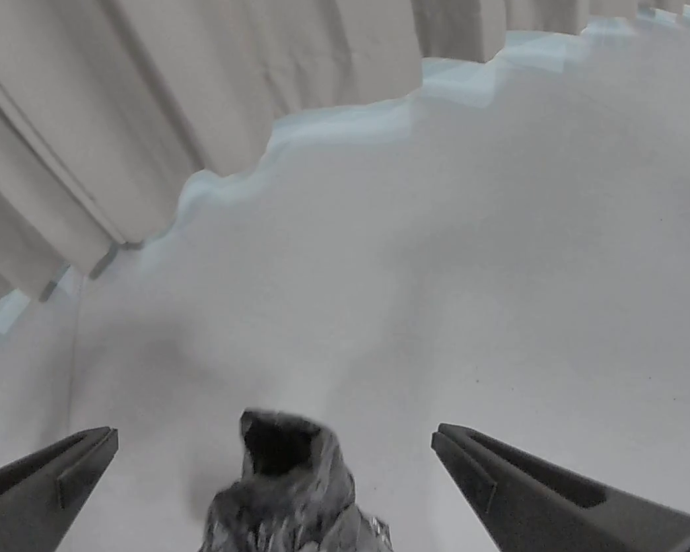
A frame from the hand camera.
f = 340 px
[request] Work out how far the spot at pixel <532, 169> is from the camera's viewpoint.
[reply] 36.8 cm.
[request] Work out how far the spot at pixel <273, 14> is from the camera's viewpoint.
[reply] 36.3 cm.
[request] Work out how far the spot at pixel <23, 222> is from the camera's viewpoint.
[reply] 34.5 cm.
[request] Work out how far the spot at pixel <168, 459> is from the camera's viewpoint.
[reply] 25.0 cm.
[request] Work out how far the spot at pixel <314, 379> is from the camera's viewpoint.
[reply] 27.6 cm.
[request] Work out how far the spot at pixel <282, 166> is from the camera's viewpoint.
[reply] 46.8 cm.
